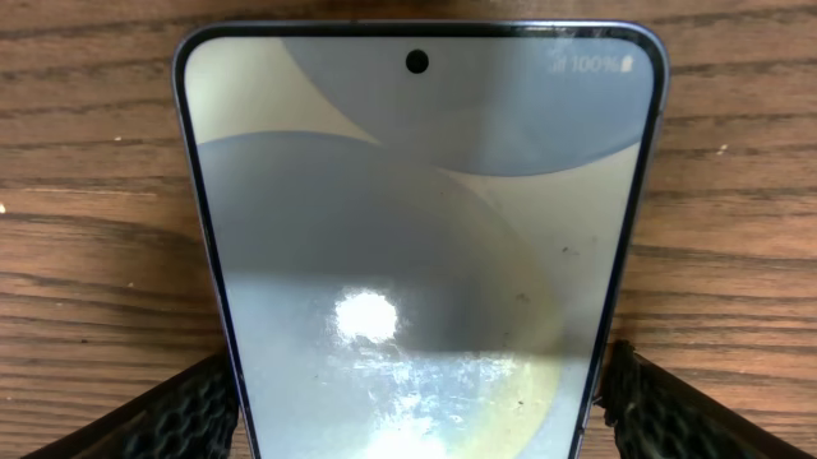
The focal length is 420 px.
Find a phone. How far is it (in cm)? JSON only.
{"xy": [418, 152], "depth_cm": 6.8}
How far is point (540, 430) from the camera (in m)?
0.092
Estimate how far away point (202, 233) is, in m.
0.082
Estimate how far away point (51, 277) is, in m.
0.085
